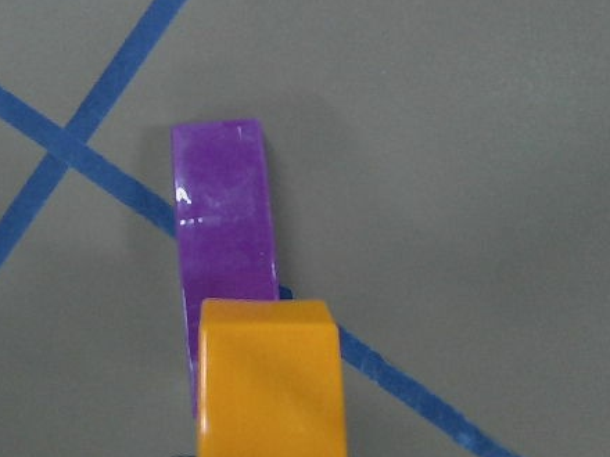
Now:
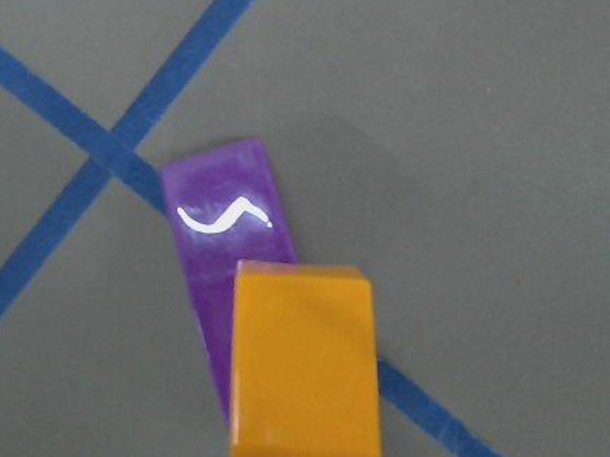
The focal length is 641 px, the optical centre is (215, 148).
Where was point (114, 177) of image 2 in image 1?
[71, 168]
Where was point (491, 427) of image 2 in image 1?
[405, 356]
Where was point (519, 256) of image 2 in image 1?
[418, 211]
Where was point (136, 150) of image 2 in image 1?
[88, 143]
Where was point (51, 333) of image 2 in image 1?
[25, 307]
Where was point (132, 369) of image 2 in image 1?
[98, 332]
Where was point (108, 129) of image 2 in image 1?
[63, 126]
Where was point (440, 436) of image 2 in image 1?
[363, 368]
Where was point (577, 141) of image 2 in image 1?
[460, 111]
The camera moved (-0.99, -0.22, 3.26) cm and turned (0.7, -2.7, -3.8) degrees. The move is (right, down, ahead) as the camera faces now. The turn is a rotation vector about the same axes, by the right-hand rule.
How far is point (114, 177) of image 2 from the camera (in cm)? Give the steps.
Same point in image 1: (71, 168)
Lens distortion: small
With the camera's turn undone = (71, 168) rotated by (-0.7, 2.7, 3.8) degrees = (101, 167)
Shift in x = 101 - 114 = -13 px
Pixels from centre = 101 - 215 = -114 px
Depth = (focal length * move right - pixels from centre * move ahead) / shift = (641 * (-0.99) - (-114) * 3.26) / (-13) = (-634.59 - (-371.64)) / (-13) = -262.95 / (-13) = 20.2 cm
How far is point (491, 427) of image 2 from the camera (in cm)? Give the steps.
Same point in image 1: (405, 356)
Lens distortion: small
With the camera's turn undone = (405, 356) rotated by (-0.7, 2.7, 3.8) degrees = (424, 381)
Shift in x = 424 - 491 = -67 px
Pixels from centre = 424 - 215 = 209 px
Depth = (focal length * move right - pixels from centre * move ahead) / shift = (641 * (-0.99) - 209 * 3.26) / (-67) = (-634.59 - 681.34) / (-67) = -1315.93 / (-67) = 19.6 cm
